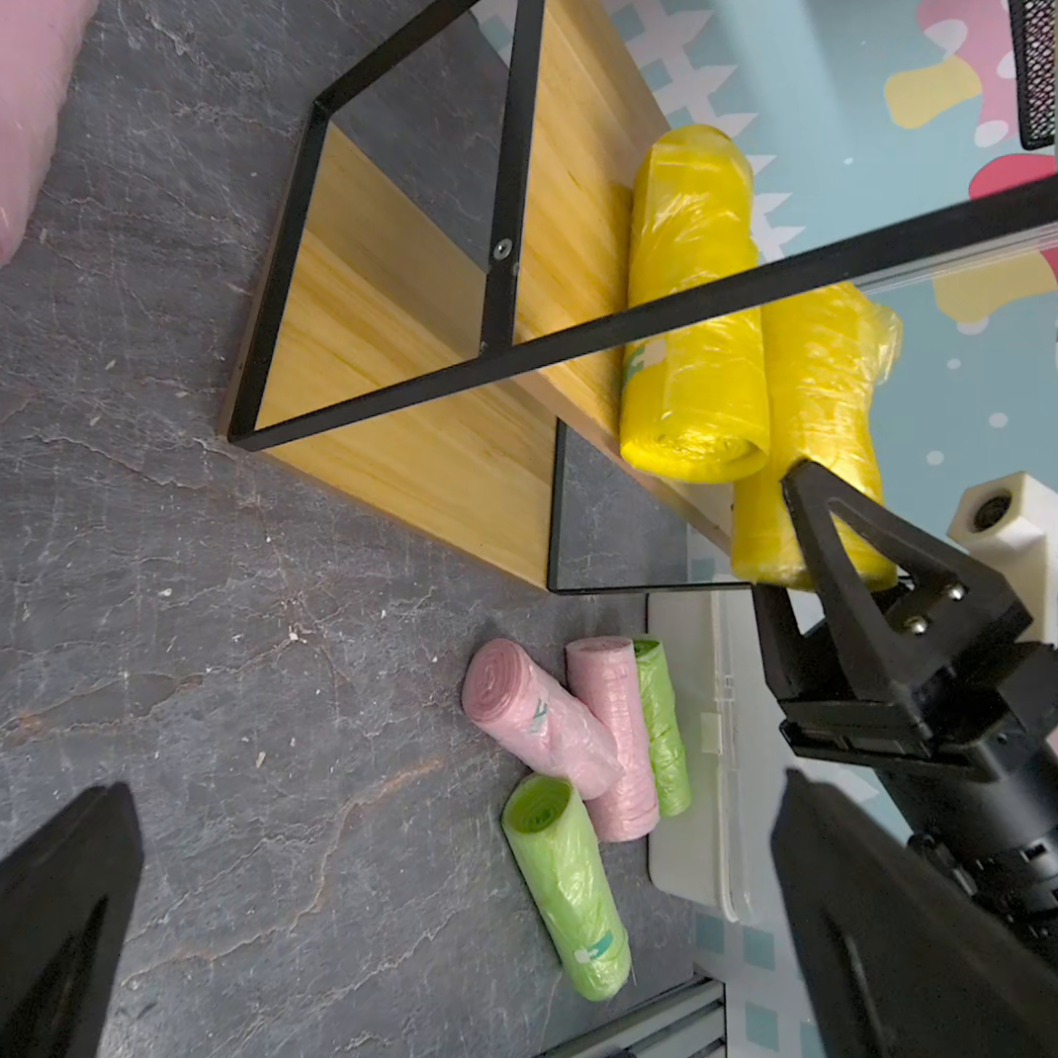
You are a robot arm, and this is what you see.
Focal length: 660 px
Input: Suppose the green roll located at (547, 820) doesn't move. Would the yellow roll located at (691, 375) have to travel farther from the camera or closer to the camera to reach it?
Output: farther
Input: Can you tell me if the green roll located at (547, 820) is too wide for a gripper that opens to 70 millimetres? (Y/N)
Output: N
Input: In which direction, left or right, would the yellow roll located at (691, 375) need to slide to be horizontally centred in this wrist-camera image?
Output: left
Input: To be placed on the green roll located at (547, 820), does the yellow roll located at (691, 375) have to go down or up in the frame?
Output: down
